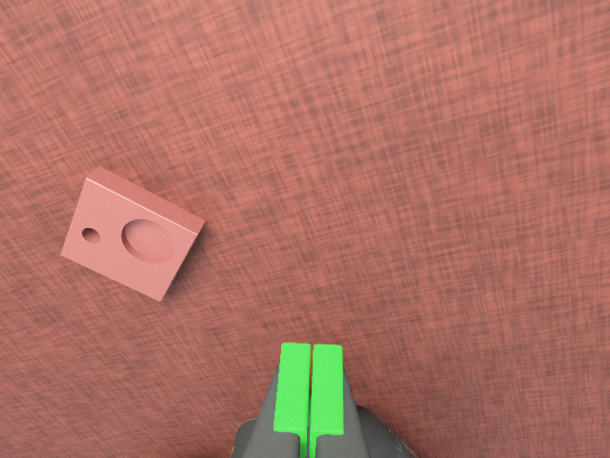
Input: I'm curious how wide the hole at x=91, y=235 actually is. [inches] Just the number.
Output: 0.4
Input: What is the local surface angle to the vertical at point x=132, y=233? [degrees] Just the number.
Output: 90
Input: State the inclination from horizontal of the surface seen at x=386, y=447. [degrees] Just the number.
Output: 82
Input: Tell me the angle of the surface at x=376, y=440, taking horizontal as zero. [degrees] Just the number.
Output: 83
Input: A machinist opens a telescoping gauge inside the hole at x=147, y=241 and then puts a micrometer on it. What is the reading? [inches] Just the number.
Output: 1.2
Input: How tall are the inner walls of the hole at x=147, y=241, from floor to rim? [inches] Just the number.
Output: 0.2
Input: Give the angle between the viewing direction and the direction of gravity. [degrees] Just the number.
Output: 34
